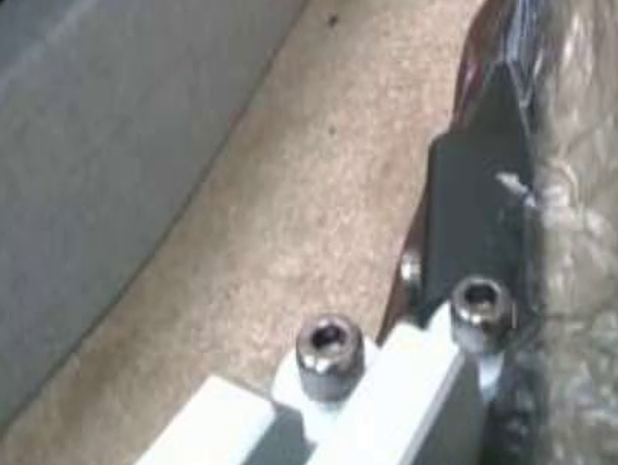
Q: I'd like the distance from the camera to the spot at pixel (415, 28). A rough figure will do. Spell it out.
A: Six hundred twenty millimetres
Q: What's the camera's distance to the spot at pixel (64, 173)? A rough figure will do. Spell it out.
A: Four hundred eighty-four millimetres
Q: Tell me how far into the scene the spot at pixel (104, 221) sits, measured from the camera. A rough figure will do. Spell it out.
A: Five hundred eighteen millimetres
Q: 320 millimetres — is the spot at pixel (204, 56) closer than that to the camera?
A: No
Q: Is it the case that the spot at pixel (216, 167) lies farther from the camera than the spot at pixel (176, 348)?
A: Yes
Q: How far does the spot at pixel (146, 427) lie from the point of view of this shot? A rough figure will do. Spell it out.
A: Four hundred eighty-six millimetres
